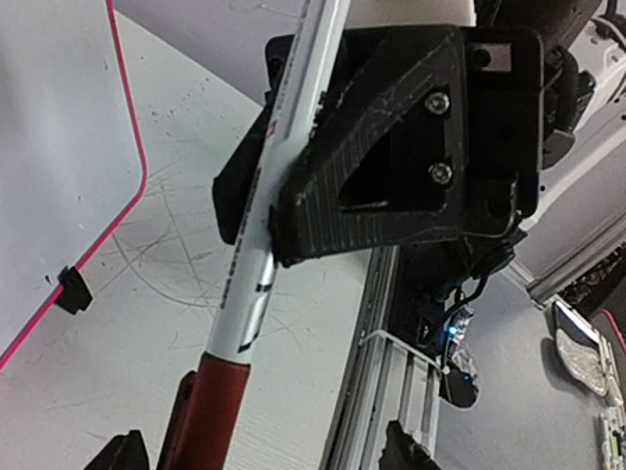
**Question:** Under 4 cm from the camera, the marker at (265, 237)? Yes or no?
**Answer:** No.

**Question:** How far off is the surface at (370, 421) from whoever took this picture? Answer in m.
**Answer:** 0.394 m.

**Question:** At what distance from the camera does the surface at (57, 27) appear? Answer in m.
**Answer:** 0.247 m.

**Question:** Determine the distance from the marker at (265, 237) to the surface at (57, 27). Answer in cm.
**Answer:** 24.9 cm.

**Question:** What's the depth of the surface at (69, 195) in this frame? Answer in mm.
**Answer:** 286 mm.

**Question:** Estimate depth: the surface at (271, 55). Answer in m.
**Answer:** 0.158 m.

